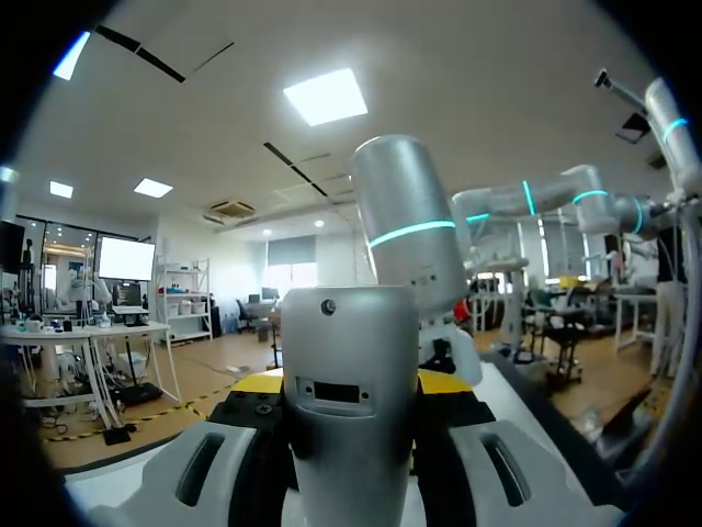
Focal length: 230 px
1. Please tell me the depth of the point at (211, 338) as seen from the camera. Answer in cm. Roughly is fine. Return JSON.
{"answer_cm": 417}
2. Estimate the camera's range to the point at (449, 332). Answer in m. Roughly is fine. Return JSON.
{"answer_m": 0.21}
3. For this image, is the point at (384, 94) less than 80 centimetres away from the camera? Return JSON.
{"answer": false}
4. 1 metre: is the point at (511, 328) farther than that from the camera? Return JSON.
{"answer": true}
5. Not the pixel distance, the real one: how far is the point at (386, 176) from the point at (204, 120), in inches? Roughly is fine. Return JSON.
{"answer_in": 95}
